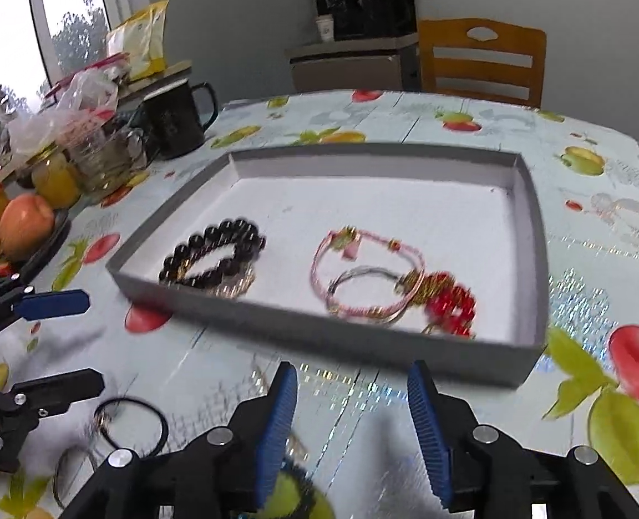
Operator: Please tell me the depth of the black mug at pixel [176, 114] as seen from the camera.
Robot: About 46.6 centimetres
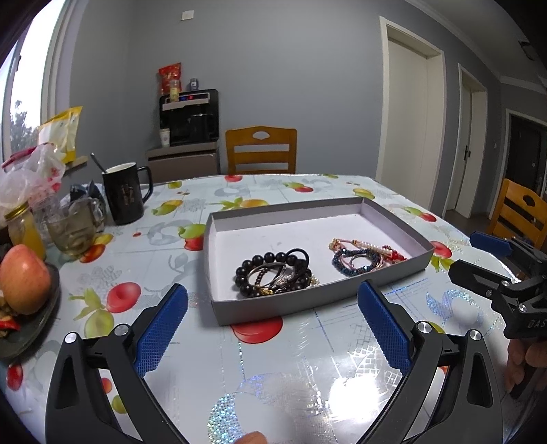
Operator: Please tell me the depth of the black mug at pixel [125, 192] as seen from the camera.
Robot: About 34.6 centimetres
